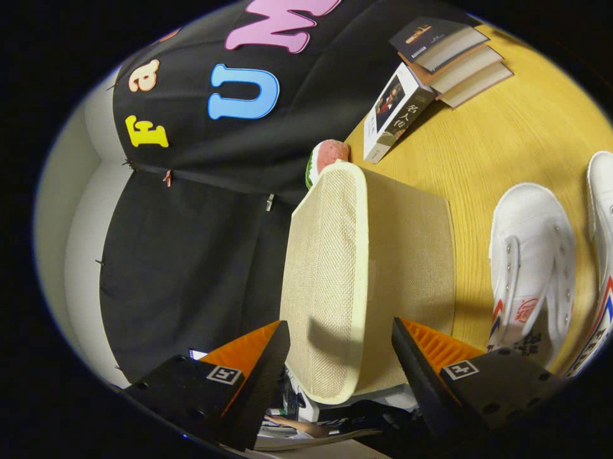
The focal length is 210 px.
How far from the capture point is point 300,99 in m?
0.654

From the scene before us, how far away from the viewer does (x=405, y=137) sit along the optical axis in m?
0.371

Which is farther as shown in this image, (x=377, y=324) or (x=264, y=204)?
(x=264, y=204)

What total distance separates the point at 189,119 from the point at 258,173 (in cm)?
53.1

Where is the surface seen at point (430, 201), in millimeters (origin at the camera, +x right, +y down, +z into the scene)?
(151, -43, 225)

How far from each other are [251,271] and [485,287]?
3.594ft

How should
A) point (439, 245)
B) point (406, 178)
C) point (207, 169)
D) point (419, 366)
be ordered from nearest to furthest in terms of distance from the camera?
1. point (419, 366)
2. point (439, 245)
3. point (406, 178)
4. point (207, 169)

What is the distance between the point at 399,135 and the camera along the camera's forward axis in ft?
1.170

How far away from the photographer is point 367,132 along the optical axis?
0.466 metres

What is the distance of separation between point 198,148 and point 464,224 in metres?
1.199

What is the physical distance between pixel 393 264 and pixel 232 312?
1.099 meters

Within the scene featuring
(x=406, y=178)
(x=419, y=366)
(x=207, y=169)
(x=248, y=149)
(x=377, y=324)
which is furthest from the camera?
(x=207, y=169)

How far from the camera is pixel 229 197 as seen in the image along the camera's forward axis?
1.205 m

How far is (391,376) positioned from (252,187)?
1.245 m

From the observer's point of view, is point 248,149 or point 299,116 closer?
point 299,116

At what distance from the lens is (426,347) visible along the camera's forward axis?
8.5 cm

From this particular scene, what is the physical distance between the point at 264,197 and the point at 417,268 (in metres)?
1.161

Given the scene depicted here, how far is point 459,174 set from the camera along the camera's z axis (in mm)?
233

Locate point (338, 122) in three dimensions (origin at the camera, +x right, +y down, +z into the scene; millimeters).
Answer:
(110, -496, 731)

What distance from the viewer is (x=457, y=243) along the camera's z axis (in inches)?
8.82

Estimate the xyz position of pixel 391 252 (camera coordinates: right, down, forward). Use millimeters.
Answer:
(73, 23, 171)

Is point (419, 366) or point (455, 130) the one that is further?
point (455, 130)

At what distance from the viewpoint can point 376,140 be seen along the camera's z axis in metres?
0.397
